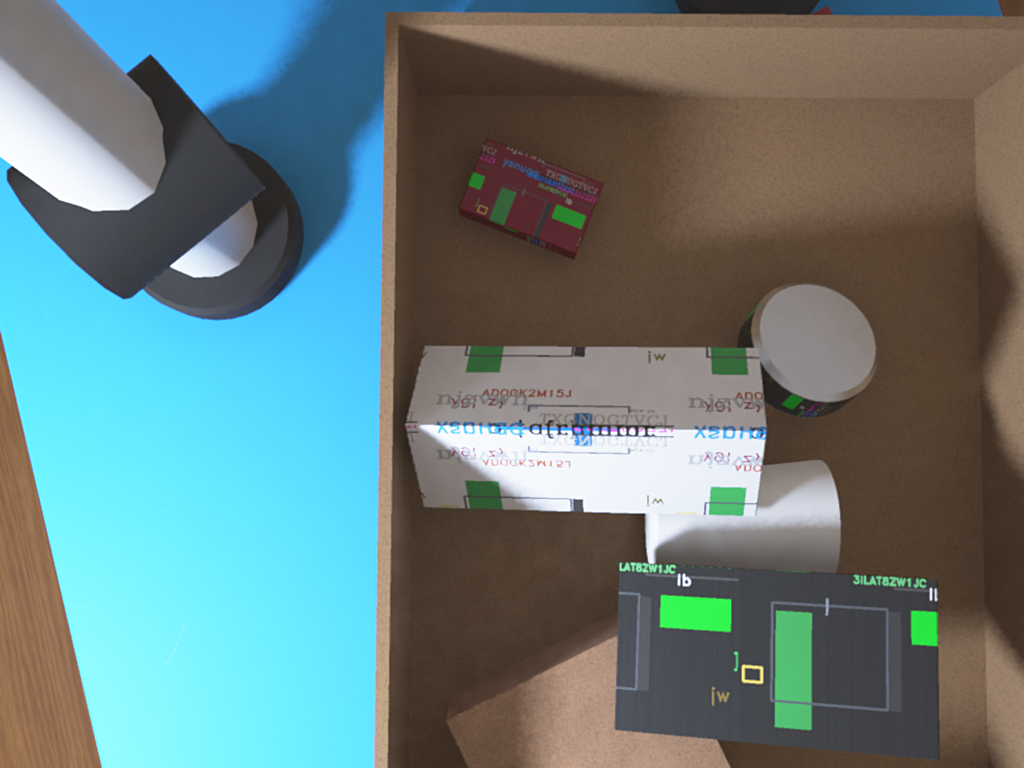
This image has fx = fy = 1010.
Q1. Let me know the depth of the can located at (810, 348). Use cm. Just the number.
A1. 64.0

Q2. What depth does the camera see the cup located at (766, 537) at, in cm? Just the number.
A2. 60.7

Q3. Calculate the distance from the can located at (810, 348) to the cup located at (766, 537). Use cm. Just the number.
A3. 12.4

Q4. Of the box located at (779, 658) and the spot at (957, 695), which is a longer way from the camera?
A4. spot at (957, 695)

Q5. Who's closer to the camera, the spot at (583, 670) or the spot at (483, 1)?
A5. spot at (583, 670)

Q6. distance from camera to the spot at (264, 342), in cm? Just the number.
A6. 69.4

